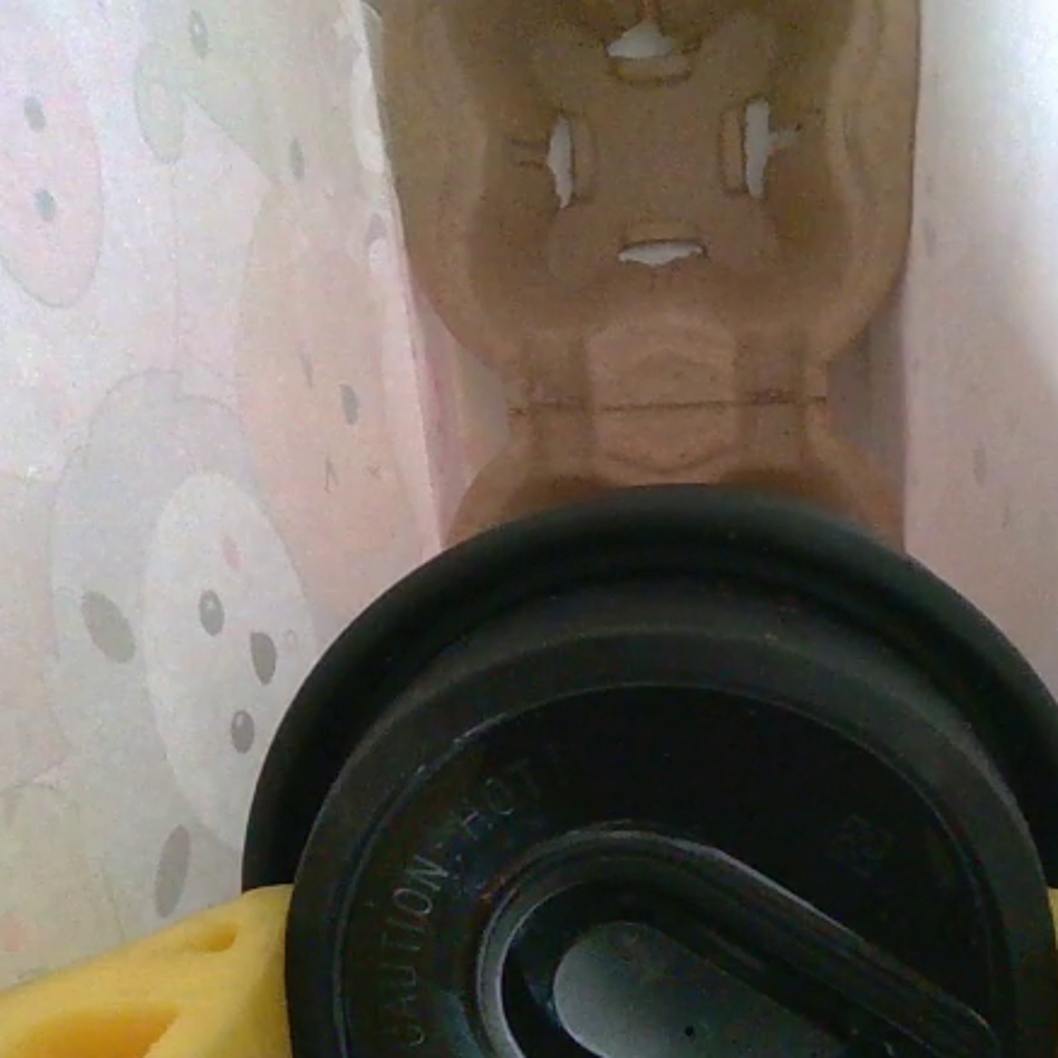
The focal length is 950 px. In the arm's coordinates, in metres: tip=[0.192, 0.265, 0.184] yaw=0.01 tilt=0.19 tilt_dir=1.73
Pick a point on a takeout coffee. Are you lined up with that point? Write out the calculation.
Takeout coffee: at (663, 849)
Spot straight below the gripper: (668, 948)
Error right in the picture ~ -0.001 m
Error up in the picture ~ 0.017 m
Picture right, in the arm's axes = (cos(yaw), sin(yaw)) = (cos(0.01), sin(0.01)) = (1.000, 0.010)
Picture up, in the arm's axes = (-sin(yaw), cos(yaw)) = (-0.010, 1.000)
Move = error right * picture right + error up * picture up = -0.001 * (1.000, 0.010) + 0.017 * (-0.010, 1.000) = (-0.001, 0.017) m
New position = tip + move = (0.192, 0.265) + (-0.001, 0.017) = (0.191, 0.282) m
Distance to move = sqrt((-0.001)**2 + 0.017**2) = 0.017 m
Lined up (within 0.02 m)? 0.017 < 0.02, so yes
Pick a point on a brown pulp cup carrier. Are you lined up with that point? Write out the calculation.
Brown pulp cup carrier: at (663, 242)
Spot straight below the gripper: (668, 948)
Error right in the picture ~ -0.004 m
Error up in the picture ~ 0.081 m
Picture right, in the arm's axes = (cos(yaw), sin(yaw)) = (cos(0.01), sin(0.01)) = (1.000, 0.010)
Picture up, in the arm's axes = (-sin(yaw), cos(yaw)) = (-0.010, 1.000)
Move = error right * picture right + error up * picture up = -0.004 * (1.000, 0.010) + 0.081 * (-0.010, 1.000) = (-0.005, 0.081) m
New position = tip + move = (0.192, 0.265) + (-0.005, 0.081) = (0.187, 0.346) m
Distance to move = sqrt((-0.005)**2 + 0.081**2) = 0.081 m
Lined up (within 0.02 m)? 0.081 >= 0.02, so no
